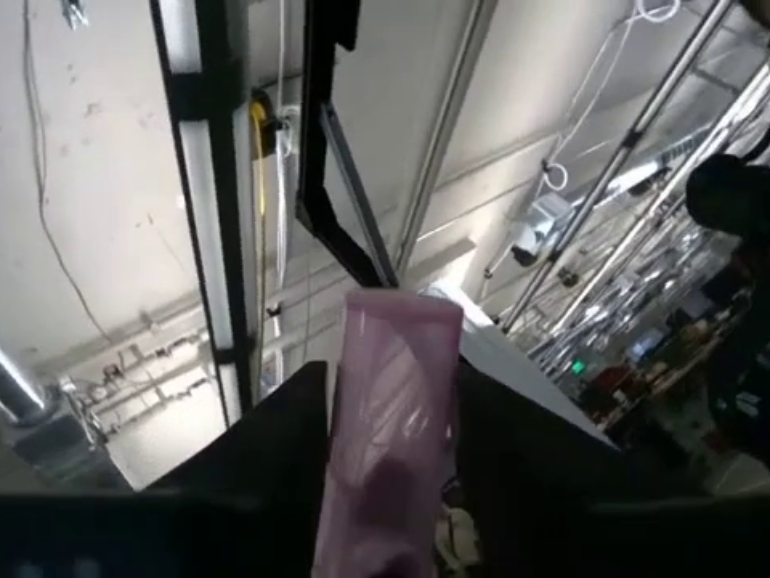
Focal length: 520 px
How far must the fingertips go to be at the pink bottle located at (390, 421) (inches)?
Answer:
0.6 inches.
